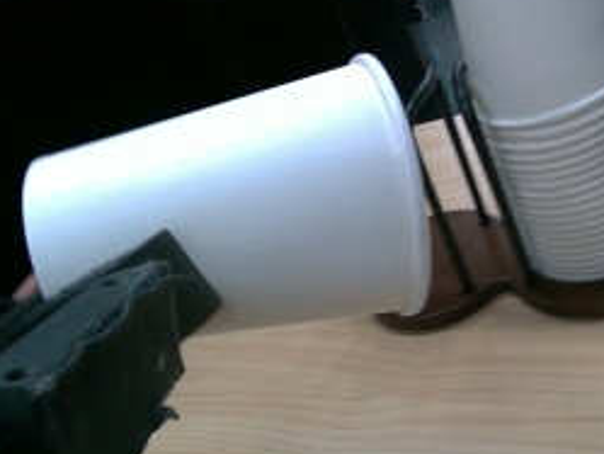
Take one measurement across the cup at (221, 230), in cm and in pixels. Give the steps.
Actual size ≈ 9.7 cm
Edges: (39, 281), (420, 175)
Size in the image = sqrt((420 - 39)^2 + (281 - 175)^2) = 395 px
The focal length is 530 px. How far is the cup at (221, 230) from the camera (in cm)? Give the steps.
Depth = focal length * actual size / size in the image = 530 * 9.7 / 395 = 13.0 cm
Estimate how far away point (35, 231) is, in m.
0.127
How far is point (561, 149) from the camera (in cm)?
23.6
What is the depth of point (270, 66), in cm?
143.3
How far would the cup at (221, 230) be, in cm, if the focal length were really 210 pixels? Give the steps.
Depth = focal length * actual size / size in the image = 210 * 9.7 / 395 = 5.2 cm
